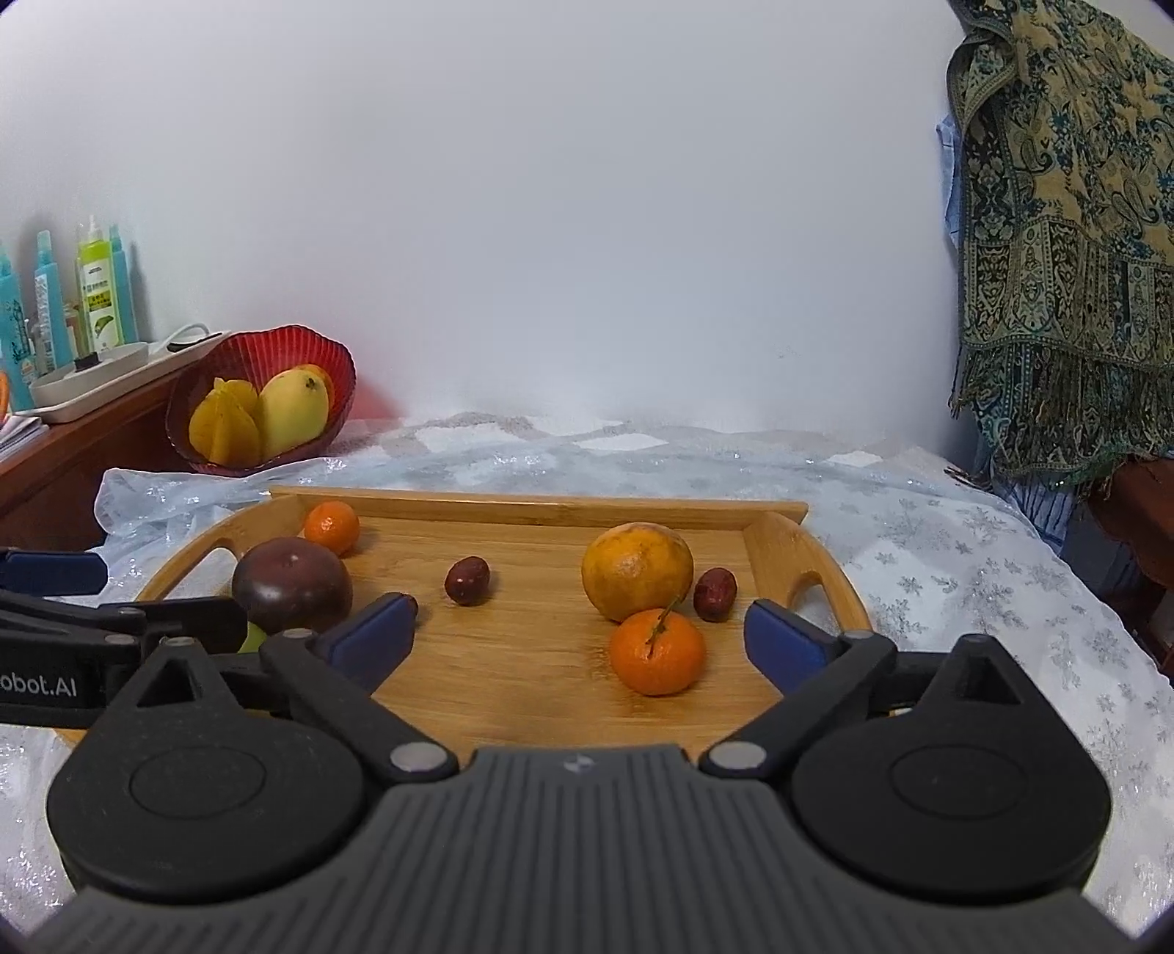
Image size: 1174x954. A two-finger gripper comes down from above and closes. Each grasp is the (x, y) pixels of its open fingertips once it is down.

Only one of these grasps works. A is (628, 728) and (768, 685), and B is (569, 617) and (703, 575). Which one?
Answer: B

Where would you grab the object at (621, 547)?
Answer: [[581, 622], [717, 595]]

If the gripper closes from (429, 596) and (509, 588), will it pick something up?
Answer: Yes

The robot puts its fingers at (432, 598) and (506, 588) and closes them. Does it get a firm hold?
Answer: Yes

